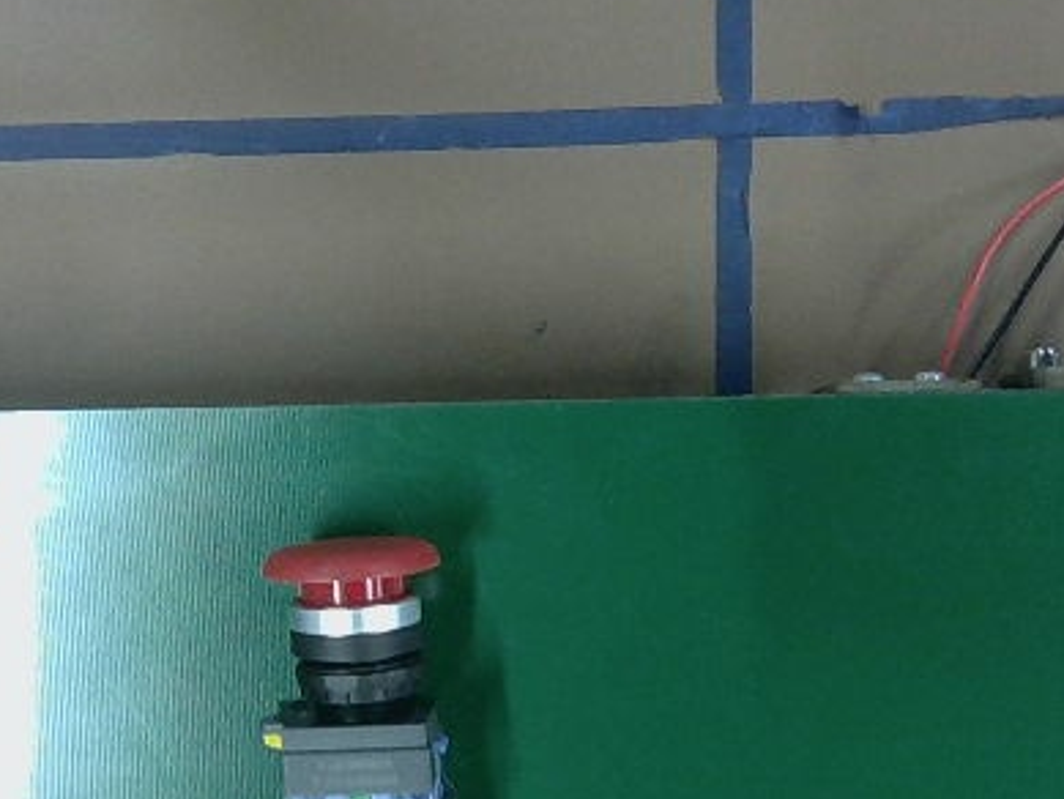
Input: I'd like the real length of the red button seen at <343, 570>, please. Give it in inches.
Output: 1.4
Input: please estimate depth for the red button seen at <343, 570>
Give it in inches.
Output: 10.9
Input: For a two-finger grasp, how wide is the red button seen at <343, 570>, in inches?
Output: 0.6
